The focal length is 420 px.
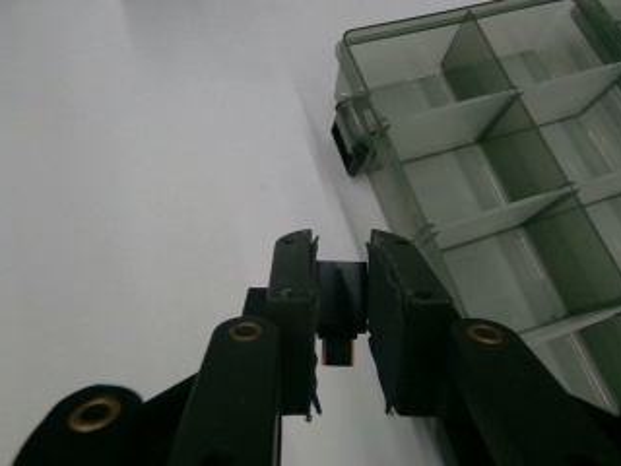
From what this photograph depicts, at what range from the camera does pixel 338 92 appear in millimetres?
212

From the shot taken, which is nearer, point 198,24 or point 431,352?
point 431,352

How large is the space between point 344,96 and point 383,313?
151mm

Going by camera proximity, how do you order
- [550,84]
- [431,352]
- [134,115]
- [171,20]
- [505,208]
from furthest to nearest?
[171,20], [134,115], [550,84], [505,208], [431,352]

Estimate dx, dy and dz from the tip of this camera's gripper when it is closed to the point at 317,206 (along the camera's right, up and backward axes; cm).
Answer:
(-0.2, 1.9, -9.2)

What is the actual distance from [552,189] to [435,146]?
0.055m

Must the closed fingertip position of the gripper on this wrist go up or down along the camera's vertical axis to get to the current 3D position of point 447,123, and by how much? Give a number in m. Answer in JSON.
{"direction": "up", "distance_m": 0.055}

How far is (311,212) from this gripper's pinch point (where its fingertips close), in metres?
0.092

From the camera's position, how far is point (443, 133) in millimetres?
197

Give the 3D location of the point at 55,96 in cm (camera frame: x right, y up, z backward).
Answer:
(-13.4, 7.2, -21.6)

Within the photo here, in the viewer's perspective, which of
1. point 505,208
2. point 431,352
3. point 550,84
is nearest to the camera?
point 431,352

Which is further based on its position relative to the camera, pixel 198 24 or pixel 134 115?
pixel 198 24

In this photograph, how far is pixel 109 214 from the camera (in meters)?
0.197

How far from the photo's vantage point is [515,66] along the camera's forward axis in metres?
0.239

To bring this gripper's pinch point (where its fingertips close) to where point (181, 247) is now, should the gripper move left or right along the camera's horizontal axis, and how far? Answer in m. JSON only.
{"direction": "left", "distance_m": 0.065}

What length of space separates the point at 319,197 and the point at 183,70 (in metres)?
0.103

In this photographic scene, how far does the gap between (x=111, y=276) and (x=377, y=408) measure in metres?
0.129

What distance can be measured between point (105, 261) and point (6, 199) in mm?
60

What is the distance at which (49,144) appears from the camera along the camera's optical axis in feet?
0.678

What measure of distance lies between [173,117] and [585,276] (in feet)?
0.667

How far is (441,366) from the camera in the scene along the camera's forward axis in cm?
7.1

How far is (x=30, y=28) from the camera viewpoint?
9.02 inches

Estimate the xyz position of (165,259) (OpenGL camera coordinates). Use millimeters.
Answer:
(-66, -12, -191)

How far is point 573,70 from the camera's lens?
239 millimetres

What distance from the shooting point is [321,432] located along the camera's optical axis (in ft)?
0.561

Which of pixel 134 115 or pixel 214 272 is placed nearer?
pixel 214 272

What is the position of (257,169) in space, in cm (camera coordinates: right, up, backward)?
(-2.7, 3.1, -20.9)
